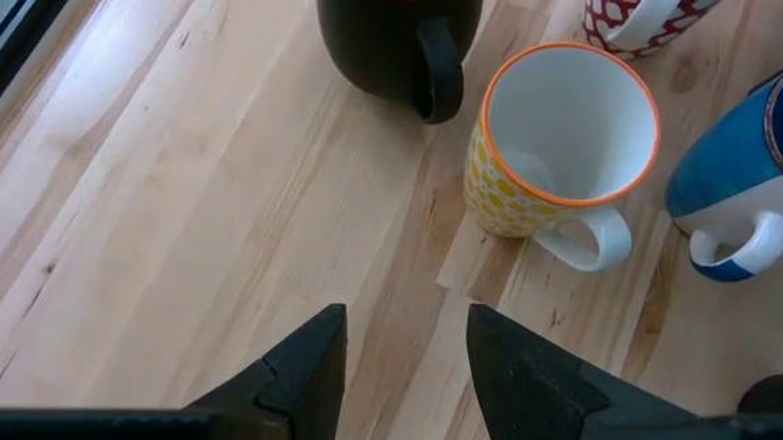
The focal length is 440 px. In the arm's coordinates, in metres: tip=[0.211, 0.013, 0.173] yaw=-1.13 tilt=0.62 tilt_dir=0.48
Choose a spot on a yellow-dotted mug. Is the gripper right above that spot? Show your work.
Yellow-dotted mug: pixel (565, 140)
Spot straight below the gripper: (398, 352)
Offset right in the picture ≈ 0.104 m
Offset up in the picture ≈ 0.125 m
Picture right, in the arm's axes = (cos(yaw), sin(yaw)) = (cos(-1.13), sin(-1.13)) = (0.427, -0.904)
Picture up, in the arm's axes = (-sin(yaw), cos(yaw)) = (0.904, 0.427)
Move = offset right · picture right + offset up · picture up = 0.104 · (0.427, -0.904) + 0.125 · (0.904, 0.427) = (0.157, -0.041) m
Goal = tip + move = (0.211, 0.013) + (0.157, -0.041) = (0.368, -0.028) m
Distance to move = √(0.157² + (-0.041)²) = 0.162 m
Lined up (within 0.02 m)? 0.162 ≥ 0.02, so no
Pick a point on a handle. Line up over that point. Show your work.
Handle: pixel (755, 257)
Spot straight below the gripper: (398, 352)
Offset right in the picture ≈ 0.181 m
Offset up in the picture ≈ 0.043 m
Picture right, in the arm's axes = (cos(yaw), sin(yaw)) = (cos(-1.13), sin(-1.13)) = (0.427, -0.904)
Picture up, in the arm's axes = (-sin(yaw), cos(yaw)) = (0.904, 0.427)
Move = offset right · picture right + offset up · picture up = 0.181 · (0.427, -0.904) + 0.043 · (0.904, 0.427) = (0.116, -0.145) m
Goal = tip + move = (0.211, 0.013) + (0.116, -0.145) = (0.327, -0.132) m
Distance to move = √(0.116² + (-0.145)²) = 0.186 m
Lined up already (within 0.02 m)? 0.186 ≥ 0.02, so no
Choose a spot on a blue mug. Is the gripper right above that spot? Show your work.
Blue mug: pixel (737, 184)
Spot straight below the gripper: (398, 352)
Offset right in the picture ≈ 0.178 m
Offset up in the picture ≈ 0.083 m
Picture right, in the arm's axes = (cos(yaw), sin(yaw)) = (cos(-1.13), sin(-1.13)) = (0.427, -0.904)
Picture up, in the arm's axes = (-sin(yaw), cos(yaw)) = (0.904, 0.427)
Move = offset right · picture right + offset up · picture up = 0.178 · (0.427, -0.904) + 0.083 · (0.904, 0.427) = (0.151, -0.125) m
Goal = tip + move = (0.211, 0.013) + (0.151, -0.125) = (0.362, -0.112) m
Distance to move = √(0.151² + (-0.125)²) = 0.196 m
Lined up (within 0.02 m)? 0.196 ≥ 0.02, so no
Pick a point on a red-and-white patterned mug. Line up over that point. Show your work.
Red-and-white patterned mug: pixel (631, 26)
Spot straight below the gripper: (398, 352)
Offset right in the picture ≈ 0.136 m
Offset up in the picture ≈ 0.179 m
Picture right, in the arm's axes = (cos(yaw), sin(yaw)) = (cos(-1.13), sin(-1.13)) = (0.427, -0.904)
Picture up, in the arm's axes = (-sin(yaw), cos(yaw)) = (0.904, 0.427)
Move = offset right · picture right + offset up · picture up = 0.136 · (0.427, -0.904) + 0.179 · (0.904, 0.427) = (0.220, -0.047) m
Goal = tip + move = (0.211, 0.013) + (0.220, -0.047) = (0.431, -0.034) m
Distance to move = √(0.220² + (-0.047)²) = 0.225 m
Lined up already (within 0.02 m)? 0.225 ≥ 0.02, so no
